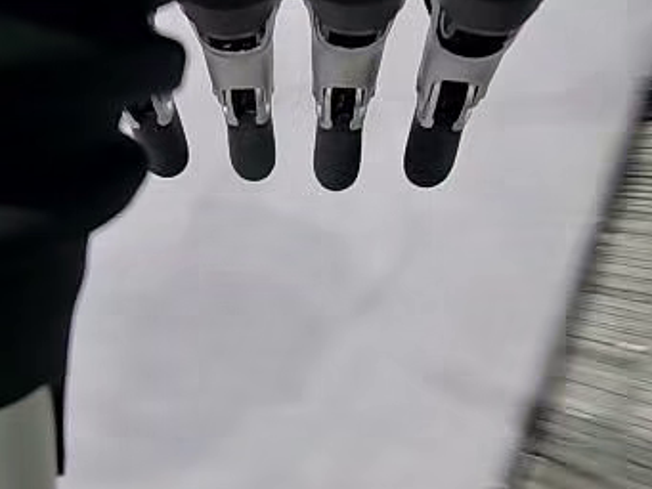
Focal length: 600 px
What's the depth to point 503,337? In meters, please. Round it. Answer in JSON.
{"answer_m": 0.51}
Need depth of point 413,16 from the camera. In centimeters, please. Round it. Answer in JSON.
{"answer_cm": 34}
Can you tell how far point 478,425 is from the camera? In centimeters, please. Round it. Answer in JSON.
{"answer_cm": 52}
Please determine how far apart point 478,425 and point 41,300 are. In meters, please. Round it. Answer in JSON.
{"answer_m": 0.50}
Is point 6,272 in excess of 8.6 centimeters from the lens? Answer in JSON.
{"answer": false}
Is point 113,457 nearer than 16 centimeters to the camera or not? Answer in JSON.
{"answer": false}
